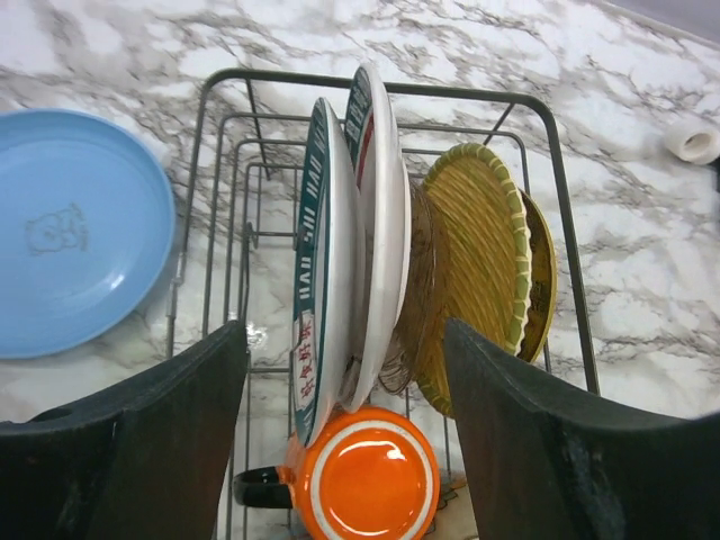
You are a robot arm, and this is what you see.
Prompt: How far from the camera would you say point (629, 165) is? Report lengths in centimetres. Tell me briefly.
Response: The range from the camera to point (629, 165) is 46.6 cm.

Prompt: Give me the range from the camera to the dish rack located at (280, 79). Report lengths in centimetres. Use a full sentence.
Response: From the viewpoint of this photo, the dish rack located at (280, 79) is 29.8 cm away.

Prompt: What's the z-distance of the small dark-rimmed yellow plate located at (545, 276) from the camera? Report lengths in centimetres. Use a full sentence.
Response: The estimated depth of the small dark-rimmed yellow plate located at (545, 276) from the camera is 25.4 cm.

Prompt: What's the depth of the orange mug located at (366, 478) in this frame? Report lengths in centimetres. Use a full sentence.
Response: The estimated depth of the orange mug located at (366, 478) from the camera is 24.3 cm.

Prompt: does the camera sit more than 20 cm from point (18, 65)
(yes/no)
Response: Yes.

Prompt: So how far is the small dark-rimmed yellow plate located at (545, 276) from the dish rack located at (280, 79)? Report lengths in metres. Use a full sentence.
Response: The small dark-rimmed yellow plate located at (545, 276) and the dish rack located at (280, 79) sit about 0.213 m from each other.

